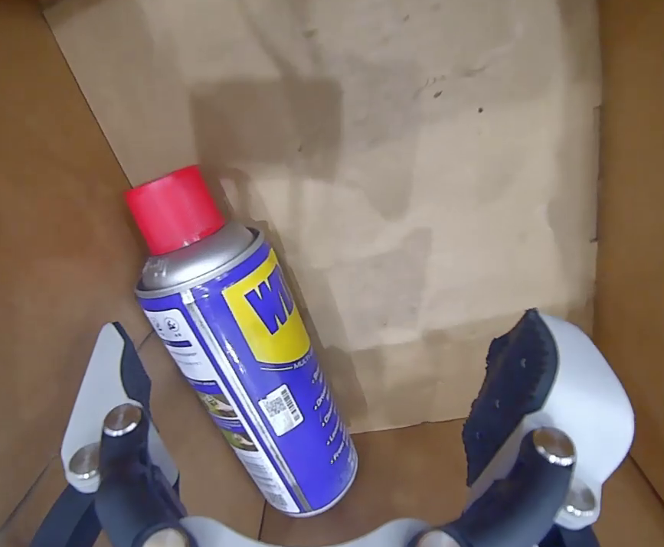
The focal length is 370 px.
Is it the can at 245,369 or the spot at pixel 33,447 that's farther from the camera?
the can at 245,369
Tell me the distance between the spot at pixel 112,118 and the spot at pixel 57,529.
170 millimetres
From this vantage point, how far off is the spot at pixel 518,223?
187 millimetres
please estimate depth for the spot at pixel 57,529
68 millimetres
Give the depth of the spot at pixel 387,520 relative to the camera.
197 millimetres
